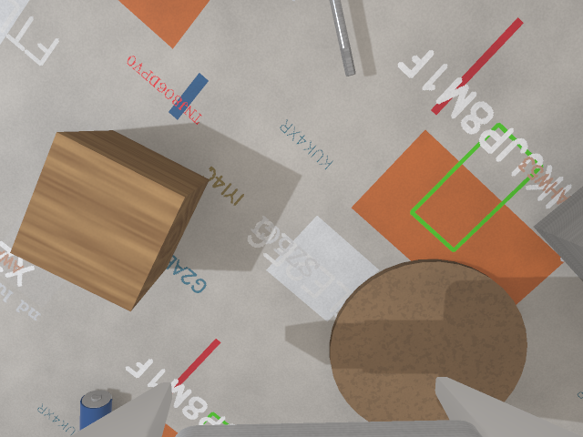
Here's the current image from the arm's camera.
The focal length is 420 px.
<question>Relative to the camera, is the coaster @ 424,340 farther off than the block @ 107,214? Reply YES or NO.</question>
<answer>YES</answer>
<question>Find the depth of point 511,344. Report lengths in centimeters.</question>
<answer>19.6 cm</answer>
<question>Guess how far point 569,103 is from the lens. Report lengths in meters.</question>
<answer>0.177 m</answer>
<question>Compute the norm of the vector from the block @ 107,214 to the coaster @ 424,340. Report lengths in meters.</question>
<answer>0.145 m</answer>
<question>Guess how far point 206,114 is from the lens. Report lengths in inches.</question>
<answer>6.9 in</answer>
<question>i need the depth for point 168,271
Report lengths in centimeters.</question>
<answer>19.0 cm</answer>
